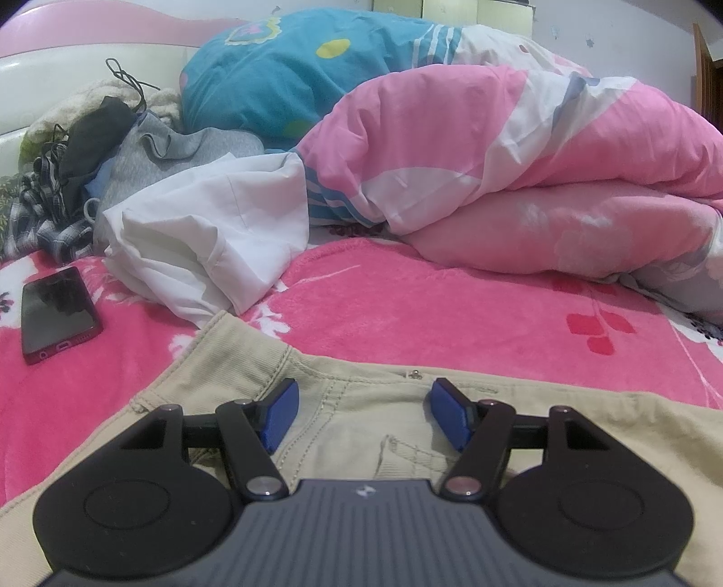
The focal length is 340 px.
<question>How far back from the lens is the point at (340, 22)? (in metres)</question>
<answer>I'd say 0.434 metres.</answer>
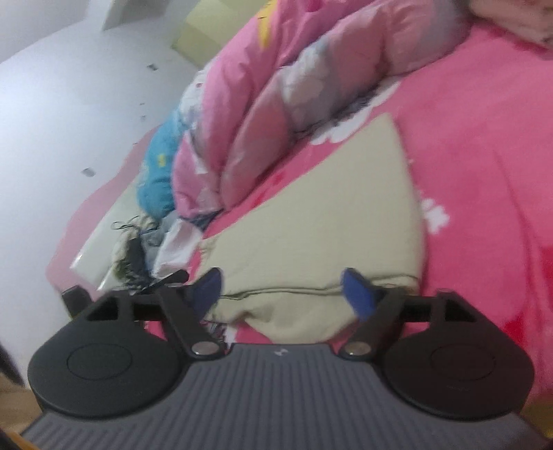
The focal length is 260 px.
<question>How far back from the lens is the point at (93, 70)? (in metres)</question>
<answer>I'd say 1.535 metres.</answer>
